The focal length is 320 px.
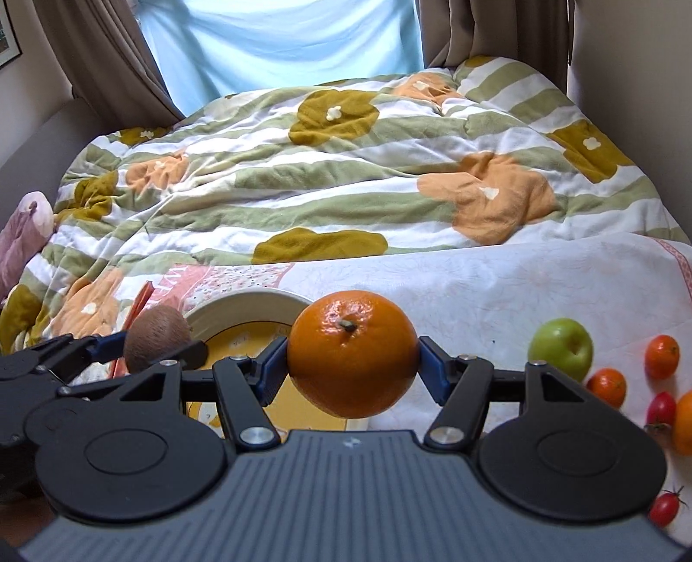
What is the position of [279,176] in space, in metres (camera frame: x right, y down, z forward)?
(-0.164, -0.208, 0.722)

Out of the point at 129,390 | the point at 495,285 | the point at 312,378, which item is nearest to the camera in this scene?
the point at 129,390

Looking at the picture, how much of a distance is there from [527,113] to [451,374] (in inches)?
37.57

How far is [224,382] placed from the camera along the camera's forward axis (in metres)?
0.081

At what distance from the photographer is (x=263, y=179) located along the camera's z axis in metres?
0.725

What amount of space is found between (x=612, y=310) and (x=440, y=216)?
1.235ft

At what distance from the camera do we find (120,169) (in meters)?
0.843

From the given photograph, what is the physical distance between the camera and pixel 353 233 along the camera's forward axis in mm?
584

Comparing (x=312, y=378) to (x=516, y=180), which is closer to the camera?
(x=312, y=378)

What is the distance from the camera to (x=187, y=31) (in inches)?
39.78

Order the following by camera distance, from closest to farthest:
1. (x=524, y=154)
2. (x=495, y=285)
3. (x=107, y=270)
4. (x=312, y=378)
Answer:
(x=312, y=378), (x=495, y=285), (x=524, y=154), (x=107, y=270)

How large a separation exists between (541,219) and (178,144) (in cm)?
114.4

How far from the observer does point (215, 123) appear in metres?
1.019

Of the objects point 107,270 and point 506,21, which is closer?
point 107,270

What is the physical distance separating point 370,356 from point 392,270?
0.657ft

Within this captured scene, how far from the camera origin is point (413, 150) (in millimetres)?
684

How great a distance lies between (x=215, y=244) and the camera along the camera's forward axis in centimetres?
66.4

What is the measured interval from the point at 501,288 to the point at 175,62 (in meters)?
1.602

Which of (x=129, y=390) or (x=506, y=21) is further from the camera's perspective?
(x=506, y=21)

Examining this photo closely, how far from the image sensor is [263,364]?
106mm

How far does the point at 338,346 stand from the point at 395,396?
0.106 feet

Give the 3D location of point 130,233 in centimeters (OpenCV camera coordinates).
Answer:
(-62.5, -9.2, 76.5)

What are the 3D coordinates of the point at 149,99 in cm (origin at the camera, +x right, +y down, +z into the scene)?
(-89.0, -74.2, 109.2)
